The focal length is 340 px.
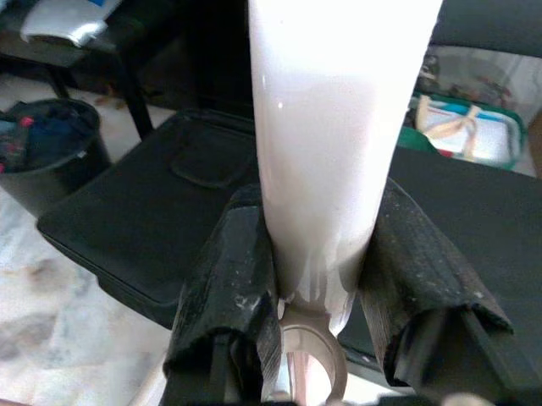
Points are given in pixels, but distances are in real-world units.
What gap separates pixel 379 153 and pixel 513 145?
3.283 feet

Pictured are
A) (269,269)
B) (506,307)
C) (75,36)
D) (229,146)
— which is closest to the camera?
(269,269)

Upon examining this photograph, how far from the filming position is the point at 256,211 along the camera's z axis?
70 millimetres

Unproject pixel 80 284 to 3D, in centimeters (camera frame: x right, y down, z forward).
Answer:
(-49.6, 22.0, 87.4)

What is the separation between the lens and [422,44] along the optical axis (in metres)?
0.057

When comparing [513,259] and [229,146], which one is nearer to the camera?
[513,259]

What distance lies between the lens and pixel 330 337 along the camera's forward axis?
0.074 m

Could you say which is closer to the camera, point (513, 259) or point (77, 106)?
point (513, 259)

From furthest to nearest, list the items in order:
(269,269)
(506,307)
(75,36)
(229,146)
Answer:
(229,146)
(75,36)
(506,307)
(269,269)

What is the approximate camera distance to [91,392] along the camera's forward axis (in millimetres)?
720

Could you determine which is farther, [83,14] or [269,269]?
[83,14]

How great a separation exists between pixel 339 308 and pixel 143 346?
82.6 centimetres

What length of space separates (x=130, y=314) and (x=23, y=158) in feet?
1.459

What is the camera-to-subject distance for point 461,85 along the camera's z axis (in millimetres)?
1145

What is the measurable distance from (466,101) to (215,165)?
0.703 meters

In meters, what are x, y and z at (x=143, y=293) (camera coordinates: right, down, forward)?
(-0.220, 0.161, 0.581)

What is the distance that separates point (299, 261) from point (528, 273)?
0.488 meters

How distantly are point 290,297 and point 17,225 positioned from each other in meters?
1.185

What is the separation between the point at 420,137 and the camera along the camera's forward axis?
0.843 m

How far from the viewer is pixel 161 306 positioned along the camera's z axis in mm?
569

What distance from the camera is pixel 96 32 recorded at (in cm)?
71.3

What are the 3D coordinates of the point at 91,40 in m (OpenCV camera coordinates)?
(-0.378, -0.331, 0.709)

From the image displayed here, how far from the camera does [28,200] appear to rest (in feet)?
2.757
